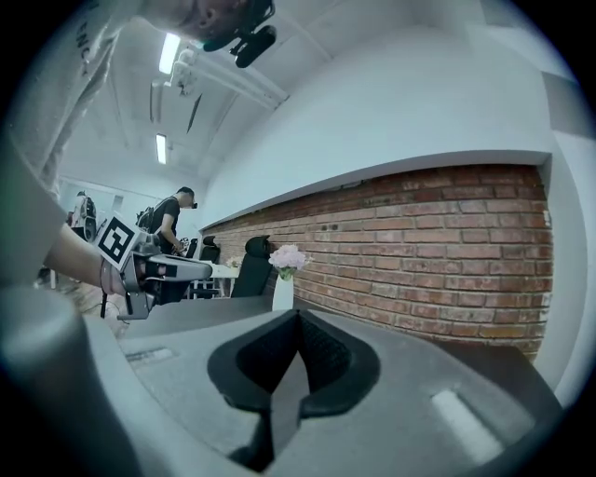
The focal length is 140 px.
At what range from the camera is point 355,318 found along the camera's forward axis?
60.6cm

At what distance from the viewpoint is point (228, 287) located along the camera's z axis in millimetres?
1429

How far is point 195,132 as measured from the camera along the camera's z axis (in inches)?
81.13

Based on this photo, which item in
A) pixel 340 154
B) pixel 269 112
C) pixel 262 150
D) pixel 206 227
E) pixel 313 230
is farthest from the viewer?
pixel 206 227

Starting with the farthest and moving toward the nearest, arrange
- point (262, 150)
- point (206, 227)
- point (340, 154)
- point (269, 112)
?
point (206, 227), point (269, 112), point (262, 150), point (340, 154)

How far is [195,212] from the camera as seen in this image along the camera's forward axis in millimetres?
3640

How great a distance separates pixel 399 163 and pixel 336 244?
1.648 feet

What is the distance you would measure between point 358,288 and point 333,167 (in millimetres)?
632

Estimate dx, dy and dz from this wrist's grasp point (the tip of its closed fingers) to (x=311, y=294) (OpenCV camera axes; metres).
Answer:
(0.080, 0.289, 0.712)

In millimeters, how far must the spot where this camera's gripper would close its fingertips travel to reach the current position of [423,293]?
625

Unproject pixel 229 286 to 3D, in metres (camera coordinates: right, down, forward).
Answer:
(-0.777, 0.530, 1.421)

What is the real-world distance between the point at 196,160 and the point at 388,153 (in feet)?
14.247

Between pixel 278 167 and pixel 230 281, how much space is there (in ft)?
4.015

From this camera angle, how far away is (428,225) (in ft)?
1.515

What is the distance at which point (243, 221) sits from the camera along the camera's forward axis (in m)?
1.716

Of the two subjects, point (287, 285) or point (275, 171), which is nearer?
point (287, 285)

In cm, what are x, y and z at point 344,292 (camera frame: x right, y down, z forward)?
(23.0, 27.5, 68.1)

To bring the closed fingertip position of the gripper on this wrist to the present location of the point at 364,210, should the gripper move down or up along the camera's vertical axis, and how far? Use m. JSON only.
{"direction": "up", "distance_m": 0.201}

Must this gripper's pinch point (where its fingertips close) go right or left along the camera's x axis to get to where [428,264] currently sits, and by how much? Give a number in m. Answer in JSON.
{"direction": "right", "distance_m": 0.528}

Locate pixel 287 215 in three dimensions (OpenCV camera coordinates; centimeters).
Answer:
(-9.8, -18.5, 110.7)

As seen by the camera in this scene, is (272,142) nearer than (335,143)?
No

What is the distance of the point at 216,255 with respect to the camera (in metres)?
2.243

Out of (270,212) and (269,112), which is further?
(269,112)

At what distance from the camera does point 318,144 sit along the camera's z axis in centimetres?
79.2

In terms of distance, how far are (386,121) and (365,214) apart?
489mm

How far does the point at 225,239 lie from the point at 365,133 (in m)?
2.250

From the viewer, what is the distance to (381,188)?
24.76 inches
